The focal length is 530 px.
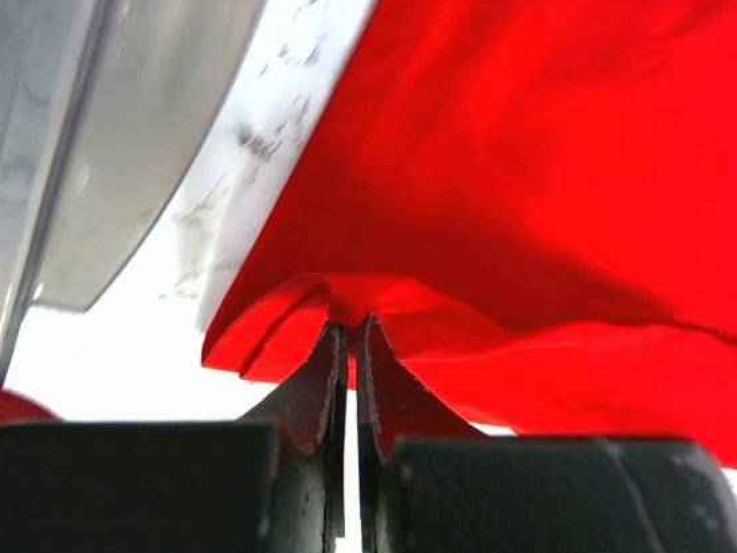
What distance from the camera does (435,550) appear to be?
30mm

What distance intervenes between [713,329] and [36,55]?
299 millimetres

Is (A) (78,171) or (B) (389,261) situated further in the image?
(B) (389,261)

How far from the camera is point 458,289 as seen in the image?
0.219 meters

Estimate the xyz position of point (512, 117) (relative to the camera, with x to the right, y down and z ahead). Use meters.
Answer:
(0.048, -0.054, 0.176)

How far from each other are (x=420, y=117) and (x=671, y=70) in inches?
3.41

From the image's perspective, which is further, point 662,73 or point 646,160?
point 646,160

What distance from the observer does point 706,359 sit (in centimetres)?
27.2

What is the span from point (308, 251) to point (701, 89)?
14.9 centimetres

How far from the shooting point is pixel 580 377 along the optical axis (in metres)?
0.265

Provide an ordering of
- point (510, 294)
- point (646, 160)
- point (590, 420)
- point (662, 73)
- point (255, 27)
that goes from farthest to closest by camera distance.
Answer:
point (590, 420) → point (510, 294) → point (646, 160) → point (662, 73) → point (255, 27)

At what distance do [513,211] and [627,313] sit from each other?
0.089m

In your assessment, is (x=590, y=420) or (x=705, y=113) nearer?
(x=705, y=113)

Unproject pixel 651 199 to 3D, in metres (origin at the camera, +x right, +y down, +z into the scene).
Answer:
(0.112, -0.031, 0.208)

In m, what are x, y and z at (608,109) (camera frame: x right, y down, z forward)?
(0.083, -0.058, 0.181)

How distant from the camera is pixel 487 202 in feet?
0.642

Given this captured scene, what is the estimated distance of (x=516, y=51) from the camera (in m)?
0.162

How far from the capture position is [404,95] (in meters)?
0.163

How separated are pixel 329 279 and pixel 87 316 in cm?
9.0

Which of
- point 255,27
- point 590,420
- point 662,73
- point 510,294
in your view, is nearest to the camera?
point 255,27

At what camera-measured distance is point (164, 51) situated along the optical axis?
140 mm

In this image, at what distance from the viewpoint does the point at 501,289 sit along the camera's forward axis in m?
0.223

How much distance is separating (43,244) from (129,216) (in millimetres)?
30
